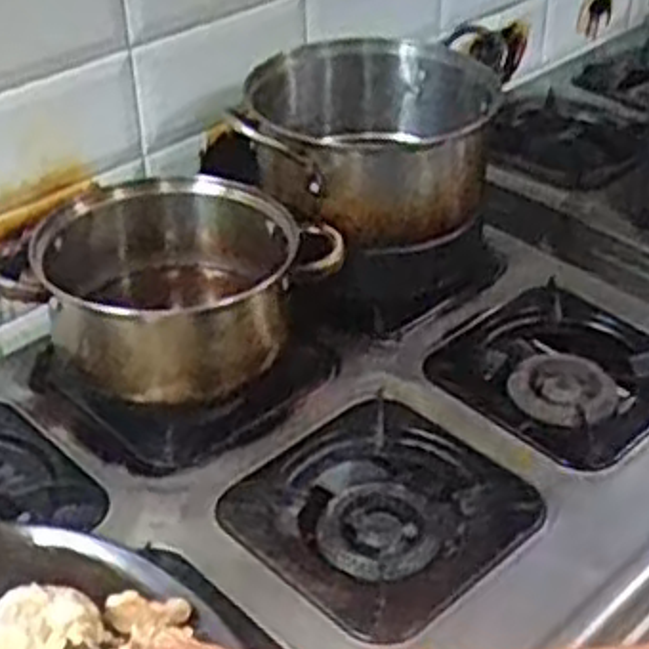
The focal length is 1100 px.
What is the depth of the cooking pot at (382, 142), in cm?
93.9
